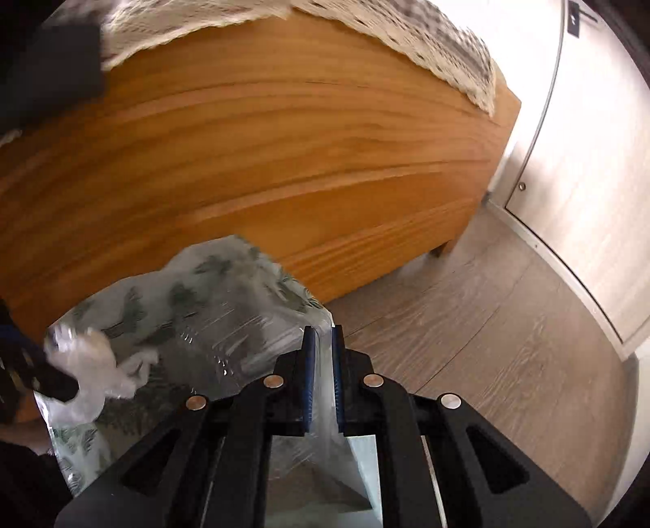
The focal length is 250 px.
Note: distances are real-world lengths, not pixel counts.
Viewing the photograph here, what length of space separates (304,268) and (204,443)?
22.6cm

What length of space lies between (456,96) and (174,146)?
10.48 inches

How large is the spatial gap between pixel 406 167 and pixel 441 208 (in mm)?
169

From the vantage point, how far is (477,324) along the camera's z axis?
0.441m

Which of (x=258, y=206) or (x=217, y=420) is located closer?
(x=217, y=420)

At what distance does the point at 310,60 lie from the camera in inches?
4.30

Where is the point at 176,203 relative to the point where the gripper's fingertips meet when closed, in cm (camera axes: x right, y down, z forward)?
(-9.2, -7.7, 0.3)

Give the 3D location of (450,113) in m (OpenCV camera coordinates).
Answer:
(0.139, -0.170, 0.208)

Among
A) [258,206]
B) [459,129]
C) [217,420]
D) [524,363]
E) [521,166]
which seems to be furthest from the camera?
[521,166]

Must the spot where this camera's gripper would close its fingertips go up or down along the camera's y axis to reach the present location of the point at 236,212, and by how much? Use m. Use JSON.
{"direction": "up", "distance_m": 0.077}

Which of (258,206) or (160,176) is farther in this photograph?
(258,206)

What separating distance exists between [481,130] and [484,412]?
45.2 cm

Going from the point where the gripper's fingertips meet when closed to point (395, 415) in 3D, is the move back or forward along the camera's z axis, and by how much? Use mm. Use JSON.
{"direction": "back", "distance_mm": 71}

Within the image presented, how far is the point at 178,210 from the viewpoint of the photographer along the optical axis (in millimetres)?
137

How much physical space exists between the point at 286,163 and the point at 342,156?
0.049 metres

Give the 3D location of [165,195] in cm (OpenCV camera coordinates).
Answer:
(-9.5, -4.4, 12.4)

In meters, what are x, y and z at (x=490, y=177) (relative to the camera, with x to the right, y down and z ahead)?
(0.351, -0.193, 0.415)

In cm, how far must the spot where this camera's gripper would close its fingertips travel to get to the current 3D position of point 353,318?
30.2

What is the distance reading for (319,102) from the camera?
136 millimetres

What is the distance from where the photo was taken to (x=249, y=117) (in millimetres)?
121

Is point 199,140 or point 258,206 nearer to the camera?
point 199,140

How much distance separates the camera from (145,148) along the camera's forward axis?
0.096 meters

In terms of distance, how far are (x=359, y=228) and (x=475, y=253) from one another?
50.4 cm

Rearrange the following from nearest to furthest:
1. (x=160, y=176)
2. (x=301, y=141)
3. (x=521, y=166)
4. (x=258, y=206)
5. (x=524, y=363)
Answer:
(x=160, y=176)
(x=301, y=141)
(x=258, y=206)
(x=524, y=363)
(x=521, y=166)

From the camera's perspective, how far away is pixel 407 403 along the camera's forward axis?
0.063 meters

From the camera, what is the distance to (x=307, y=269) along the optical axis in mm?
275

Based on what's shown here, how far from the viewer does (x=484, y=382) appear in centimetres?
35.2
